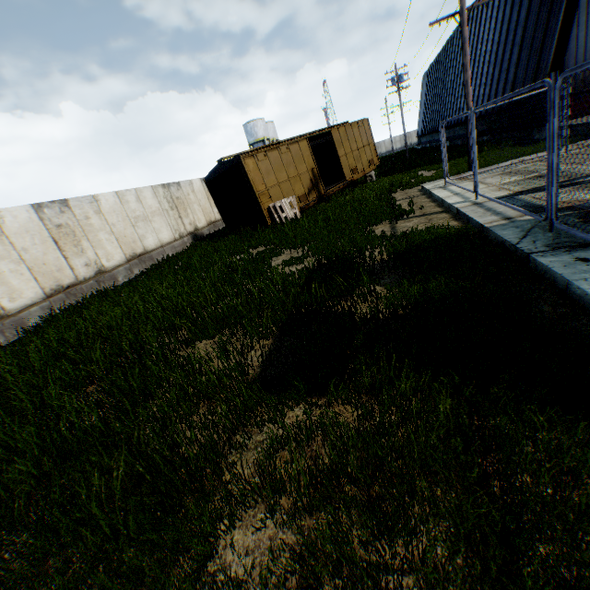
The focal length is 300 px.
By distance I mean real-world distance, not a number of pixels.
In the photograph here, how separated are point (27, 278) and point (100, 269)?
2574mm

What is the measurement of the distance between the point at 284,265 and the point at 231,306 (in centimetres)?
269

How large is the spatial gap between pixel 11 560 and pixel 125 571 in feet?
3.78

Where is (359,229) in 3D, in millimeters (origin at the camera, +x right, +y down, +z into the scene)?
(1942, -1969, 8812)

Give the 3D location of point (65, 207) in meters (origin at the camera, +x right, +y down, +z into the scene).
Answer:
(-8.42, -3.20, 10.84)

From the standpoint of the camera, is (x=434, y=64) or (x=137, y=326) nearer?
(x=137, y=326)

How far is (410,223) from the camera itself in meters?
8.41

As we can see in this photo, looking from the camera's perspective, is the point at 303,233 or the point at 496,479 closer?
the point at 496,479

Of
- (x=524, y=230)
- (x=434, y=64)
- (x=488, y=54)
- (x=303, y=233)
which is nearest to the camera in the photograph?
(x=524, y=230)

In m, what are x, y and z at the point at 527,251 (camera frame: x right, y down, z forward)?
(3.45, -0.65, 4.37)

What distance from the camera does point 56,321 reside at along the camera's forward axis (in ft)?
30.2

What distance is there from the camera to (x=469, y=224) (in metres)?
6.25

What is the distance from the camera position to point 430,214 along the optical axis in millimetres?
8703

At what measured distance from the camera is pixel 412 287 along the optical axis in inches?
178

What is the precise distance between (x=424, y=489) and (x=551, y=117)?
5.18m

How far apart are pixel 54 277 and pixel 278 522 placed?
456 inches

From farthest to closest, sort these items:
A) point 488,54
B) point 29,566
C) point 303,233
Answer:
point 488,54 > point 303,233 > point 29,566

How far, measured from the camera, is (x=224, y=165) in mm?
13875

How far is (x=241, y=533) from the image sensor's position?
2.10 meters

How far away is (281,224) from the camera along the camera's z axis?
1400cm

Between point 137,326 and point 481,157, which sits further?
point 481,157

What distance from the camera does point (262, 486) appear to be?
2.36m

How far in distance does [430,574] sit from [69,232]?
13.4 meters
